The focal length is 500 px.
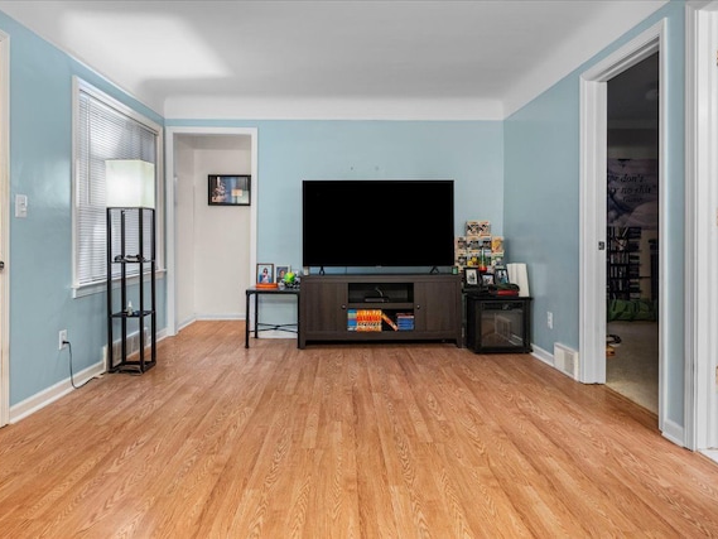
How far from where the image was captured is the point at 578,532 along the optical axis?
162cm

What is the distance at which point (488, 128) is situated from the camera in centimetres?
505

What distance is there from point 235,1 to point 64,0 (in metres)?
0.98

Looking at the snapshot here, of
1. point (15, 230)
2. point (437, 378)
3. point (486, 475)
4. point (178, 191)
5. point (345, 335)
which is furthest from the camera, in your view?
point (178, 191)

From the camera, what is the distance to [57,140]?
9.93 feet

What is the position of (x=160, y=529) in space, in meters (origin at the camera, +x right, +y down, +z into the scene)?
(-0.64, 0.84, 1.60)

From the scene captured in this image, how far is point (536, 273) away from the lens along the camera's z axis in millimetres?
4269

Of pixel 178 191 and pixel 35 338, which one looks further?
pixel 178 191

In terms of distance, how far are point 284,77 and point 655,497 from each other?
152 inches

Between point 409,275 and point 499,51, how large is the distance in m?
1.96

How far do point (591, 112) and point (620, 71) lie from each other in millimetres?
328

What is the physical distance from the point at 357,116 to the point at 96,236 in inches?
105

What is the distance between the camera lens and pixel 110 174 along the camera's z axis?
137 inches

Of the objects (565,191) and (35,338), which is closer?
(35,338)

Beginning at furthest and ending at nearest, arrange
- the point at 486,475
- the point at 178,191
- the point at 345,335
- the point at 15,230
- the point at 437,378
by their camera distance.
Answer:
the point at 178,191, the point at 345,335, the point at 437,378, the point at 15,230, the point at 486,475

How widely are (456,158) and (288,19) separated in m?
2.40

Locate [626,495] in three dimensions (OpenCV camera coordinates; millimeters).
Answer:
(990, 837, 1869)

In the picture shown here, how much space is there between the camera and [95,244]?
3652 millimetres

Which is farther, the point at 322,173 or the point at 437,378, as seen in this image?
the point at 322,173

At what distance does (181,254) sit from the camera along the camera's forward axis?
589 centimetres

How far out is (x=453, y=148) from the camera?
198 inches

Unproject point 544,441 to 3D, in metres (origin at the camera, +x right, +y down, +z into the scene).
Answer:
(0.88, 0.81, 2.39)

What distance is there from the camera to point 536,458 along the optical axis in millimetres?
2180
